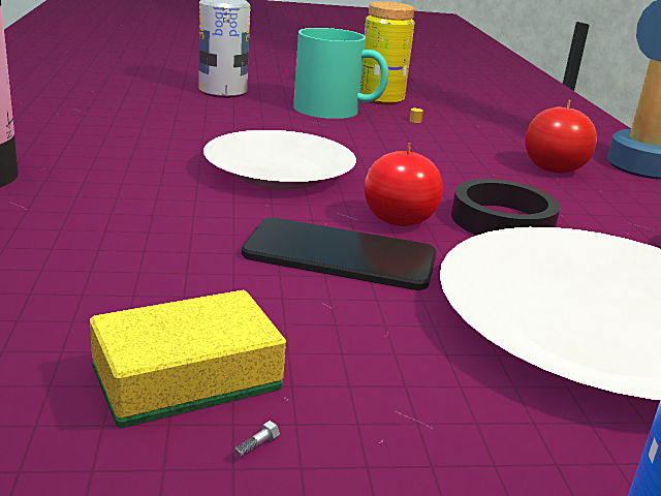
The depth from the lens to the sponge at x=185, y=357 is 41.3 centimetres.
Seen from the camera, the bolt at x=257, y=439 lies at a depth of 40.1 centimetres.
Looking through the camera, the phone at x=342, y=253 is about 60.6 centimetres away.
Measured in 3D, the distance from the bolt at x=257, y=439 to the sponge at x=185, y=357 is 6.0 centimetres.
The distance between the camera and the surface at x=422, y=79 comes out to 121.9 centimetres.
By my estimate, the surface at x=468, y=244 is 60.9 centimetres from the camera.
